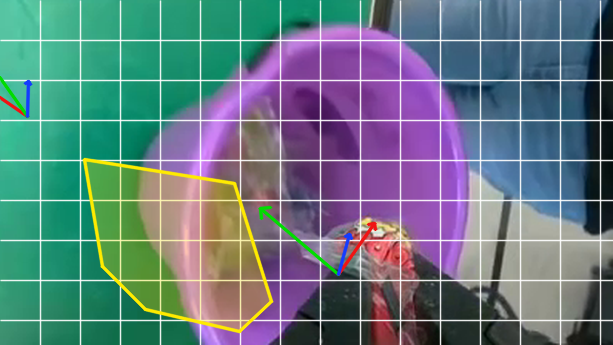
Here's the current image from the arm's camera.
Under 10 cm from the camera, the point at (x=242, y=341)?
No
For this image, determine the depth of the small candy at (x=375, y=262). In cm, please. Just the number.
9.4
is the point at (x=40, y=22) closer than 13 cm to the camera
No
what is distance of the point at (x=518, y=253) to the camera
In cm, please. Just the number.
222.0
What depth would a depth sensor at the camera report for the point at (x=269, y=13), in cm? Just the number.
34.3
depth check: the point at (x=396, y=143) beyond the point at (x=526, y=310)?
No
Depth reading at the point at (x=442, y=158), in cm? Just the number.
26.8
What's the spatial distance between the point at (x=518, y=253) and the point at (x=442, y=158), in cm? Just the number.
218.2
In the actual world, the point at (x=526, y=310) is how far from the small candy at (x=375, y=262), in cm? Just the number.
254.6
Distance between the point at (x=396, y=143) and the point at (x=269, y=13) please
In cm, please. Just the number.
13.3
